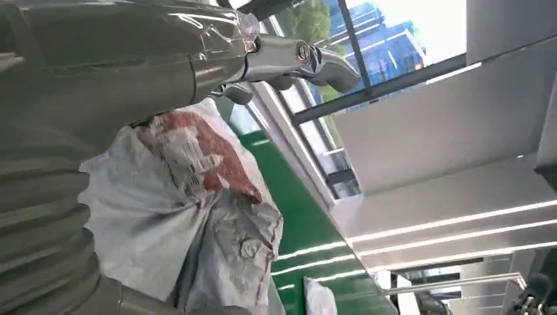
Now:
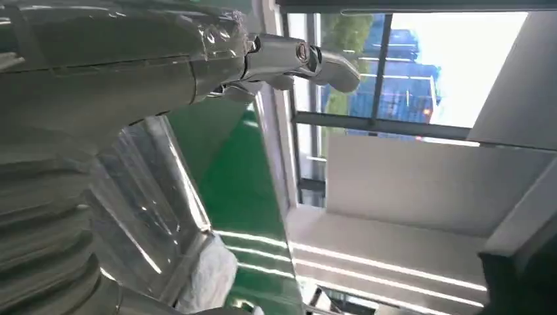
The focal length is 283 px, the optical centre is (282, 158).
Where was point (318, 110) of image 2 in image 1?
[314, 104]
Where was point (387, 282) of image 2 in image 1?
[456, 237]
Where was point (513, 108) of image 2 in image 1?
[497, 13]
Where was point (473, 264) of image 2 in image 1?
[537, 182]
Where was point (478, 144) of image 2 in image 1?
[480, 64]
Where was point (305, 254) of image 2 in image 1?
[365, 244]
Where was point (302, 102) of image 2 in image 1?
[295, 103]
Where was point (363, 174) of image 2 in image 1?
[383, 144]
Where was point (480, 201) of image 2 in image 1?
[510, 117]
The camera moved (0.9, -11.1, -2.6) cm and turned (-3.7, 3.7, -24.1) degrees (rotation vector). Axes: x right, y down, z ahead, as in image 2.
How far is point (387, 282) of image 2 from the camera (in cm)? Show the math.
In image 1: (456, 237)
Lens distortion: small
Without the rotation = (456, 237) rotated by (3.7, -3.7, 24.1) degrees = (388, 273)
Parallax in y = 273 − 282 = -9 px, too small to triangulate
Depth by eye ≈ 307.6 cm
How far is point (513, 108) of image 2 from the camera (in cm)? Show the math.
In image 1: (497, 13)
Lens distortion: small
Without the rotation = (497, 13) rotated by (3.7, -3.7, 24.1) degrees = (517, 93)
Parallax in y = 93 − 108 = -15 px
Pixels from centre = 93 − 158 = -65 px
Depth = (focal length × move down − pixels from centre × move ahead) / parallax = (283 × (-11.1) − (-65) × (-2.6)) / (-15) = (-3141.3 − 169) / (-15) = -3310.3 / (-15) = 220.7 cm
